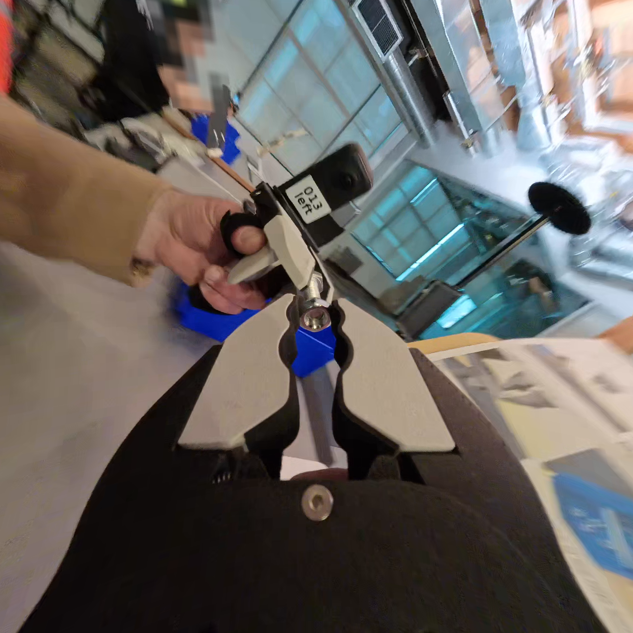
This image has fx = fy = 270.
Depth-wise, the point at column 92, row 103 or the point at column 234, row 13: which comes first? Reply in plain English.
Answer: Of the point at column 234, row 13 and the point at column 92, row 103, the one nearer the lens is the point at column 92, row 103.
Tell me if the point at column 223, row 399 is beyond 0.1 ft from the camera. Reply YES or NO.
Answer: YES
Does the point at column 573, row 218 lie farther from the camera than the point at column 462, row 170? Reply YES or NO.
Answer: NO
Depth-wise, which is further back, the point at column 271, row 148 or the point at column 343, row 189? Reply in plain English.
Answer: Of the point at column 271, row 148 and the point at column 343, row 189, the more remote from the camera is the point at column 271, row 148.
From the point at column 223, row 399, how far is the point at column 271, row 148? Reply in plain English.
Answer: The 3D distance between the point at column 223, row 399 and the point at column 271, row 148 comes to 8.2 ft.
what is distance between the point at column 573, row 218 and the point at column 343, row 189
Reply in plain English.
Answer: The distance of the point at column 573, row 218 from the point at column 343, row 189 is about 6.3 ft.
